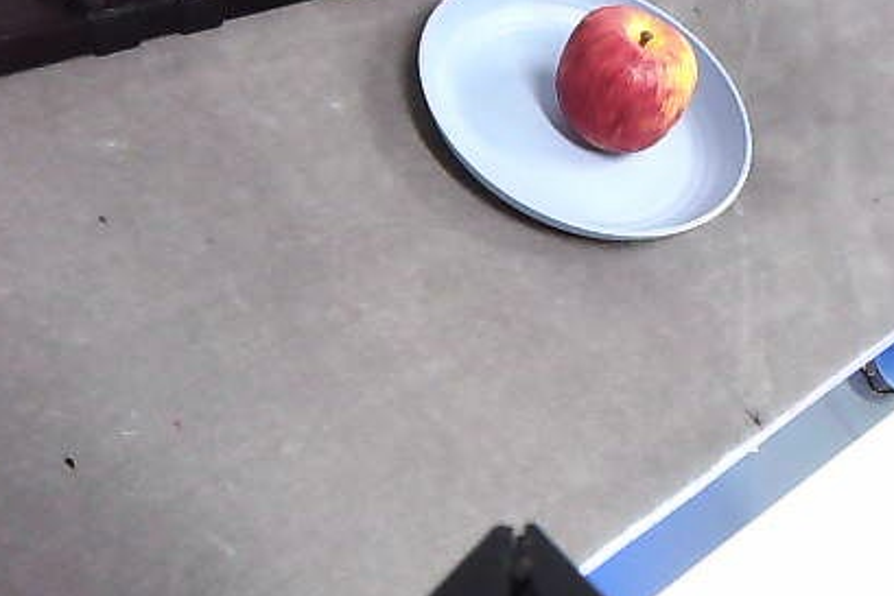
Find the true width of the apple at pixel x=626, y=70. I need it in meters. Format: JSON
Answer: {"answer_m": 0.073}
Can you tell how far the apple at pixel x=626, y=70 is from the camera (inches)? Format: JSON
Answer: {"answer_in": 20.4}
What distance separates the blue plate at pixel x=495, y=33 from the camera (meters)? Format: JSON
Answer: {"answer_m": 0.581}
